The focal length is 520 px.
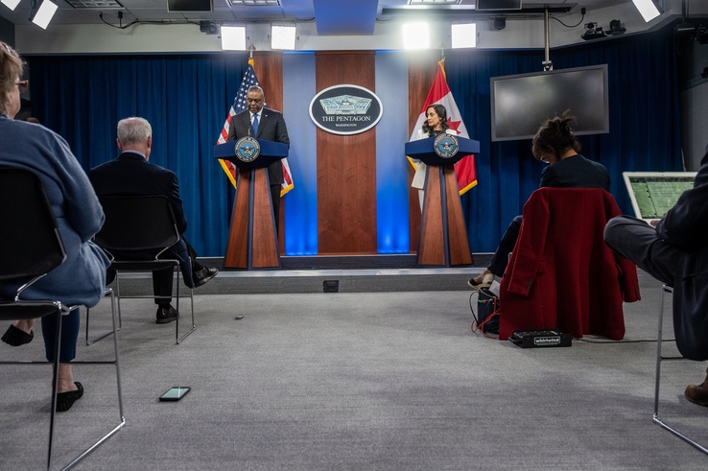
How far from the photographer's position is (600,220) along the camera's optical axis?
2.72 metres

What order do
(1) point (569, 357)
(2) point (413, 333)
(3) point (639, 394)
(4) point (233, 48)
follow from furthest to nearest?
(4) point (233, 48) → (2) point (413, 333) → (1) point (569, 357) → (3) point (639, 394)

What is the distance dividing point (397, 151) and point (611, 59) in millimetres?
3052

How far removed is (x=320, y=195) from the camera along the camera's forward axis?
7190 millimetres

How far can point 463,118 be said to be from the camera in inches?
288

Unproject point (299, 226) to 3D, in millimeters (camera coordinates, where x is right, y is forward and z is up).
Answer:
(-752, 7203, 125)

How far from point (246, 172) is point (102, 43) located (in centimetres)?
380

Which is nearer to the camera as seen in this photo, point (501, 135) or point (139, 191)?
point (139, 191)

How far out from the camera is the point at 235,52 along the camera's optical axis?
6.98 meters

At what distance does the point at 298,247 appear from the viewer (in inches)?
284

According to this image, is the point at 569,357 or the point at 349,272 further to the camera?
the point at 349,272

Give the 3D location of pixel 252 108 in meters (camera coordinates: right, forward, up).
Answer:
(-1.13, 5.74, 1.41)

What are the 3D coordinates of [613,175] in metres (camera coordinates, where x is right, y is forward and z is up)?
(3.48, 7.04, 0.82)

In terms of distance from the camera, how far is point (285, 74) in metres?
7.14

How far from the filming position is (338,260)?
6104mm

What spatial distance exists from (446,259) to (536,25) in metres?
3.92

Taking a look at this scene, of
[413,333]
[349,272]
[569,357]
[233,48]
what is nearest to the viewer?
[569,357]

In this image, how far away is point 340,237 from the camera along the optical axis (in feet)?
23.6

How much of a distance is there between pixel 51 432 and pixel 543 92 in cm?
657

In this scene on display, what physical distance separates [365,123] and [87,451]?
6134 mm

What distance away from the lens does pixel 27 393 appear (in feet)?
6.69

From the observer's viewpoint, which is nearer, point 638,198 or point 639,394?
point 639,394

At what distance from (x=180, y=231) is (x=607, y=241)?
209 cm
